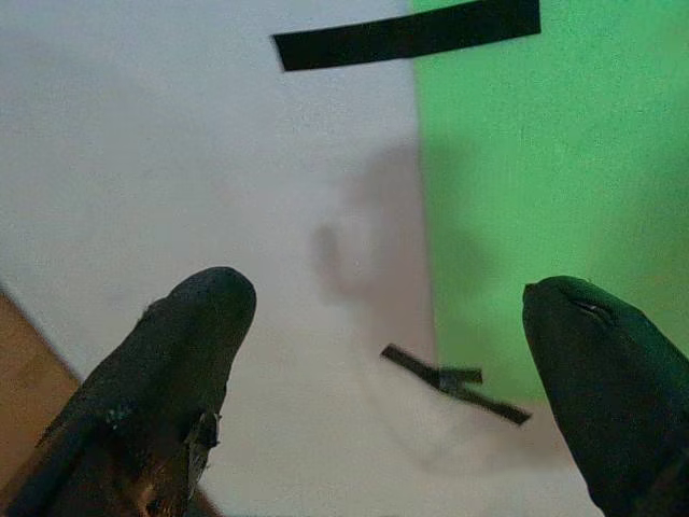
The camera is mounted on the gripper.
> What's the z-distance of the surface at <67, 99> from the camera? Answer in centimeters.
23.6 cm
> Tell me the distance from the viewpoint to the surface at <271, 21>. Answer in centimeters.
19.5 cm
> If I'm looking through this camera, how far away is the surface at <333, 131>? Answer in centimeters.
22.1 cm
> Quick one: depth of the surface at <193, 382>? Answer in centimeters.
7.1 cm
